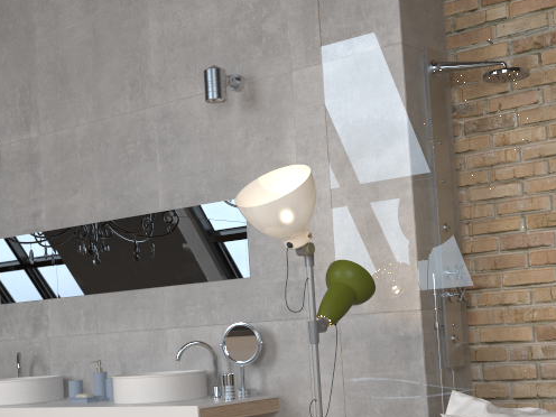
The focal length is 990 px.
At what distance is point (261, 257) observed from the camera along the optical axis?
4623mm

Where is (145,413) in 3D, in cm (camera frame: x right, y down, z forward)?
(-57, 88, 423)

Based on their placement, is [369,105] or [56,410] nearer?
[369,105]

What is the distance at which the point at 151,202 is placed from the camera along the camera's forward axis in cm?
506

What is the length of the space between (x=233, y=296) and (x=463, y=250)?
164 cm

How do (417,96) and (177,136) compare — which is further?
(177,136)

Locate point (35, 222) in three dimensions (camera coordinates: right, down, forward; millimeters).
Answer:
(-1363, 80, 5594)

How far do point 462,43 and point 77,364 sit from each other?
2930mm

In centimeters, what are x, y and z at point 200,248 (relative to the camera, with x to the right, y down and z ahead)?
(-38, 20, 484)

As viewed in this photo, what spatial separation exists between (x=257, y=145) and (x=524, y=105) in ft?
5.58

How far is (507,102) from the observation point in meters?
3.27

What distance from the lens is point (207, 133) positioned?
487 centimetres

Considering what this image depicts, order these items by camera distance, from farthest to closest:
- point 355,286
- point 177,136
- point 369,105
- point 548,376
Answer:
point 177,136
point 369,105
point 355,286
point 548,376

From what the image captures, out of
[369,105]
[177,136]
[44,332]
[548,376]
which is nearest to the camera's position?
[548,376]

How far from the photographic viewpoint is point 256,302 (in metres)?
4.63

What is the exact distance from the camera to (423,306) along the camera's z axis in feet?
11.1

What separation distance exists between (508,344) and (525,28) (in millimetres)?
1021

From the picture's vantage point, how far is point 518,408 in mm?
2972

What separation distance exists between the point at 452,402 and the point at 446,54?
118 centimetres

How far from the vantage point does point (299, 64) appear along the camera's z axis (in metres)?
4.56

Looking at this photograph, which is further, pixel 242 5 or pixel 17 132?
pixel 17 132

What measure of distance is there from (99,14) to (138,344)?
177cm

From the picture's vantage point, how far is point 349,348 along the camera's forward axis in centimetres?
356
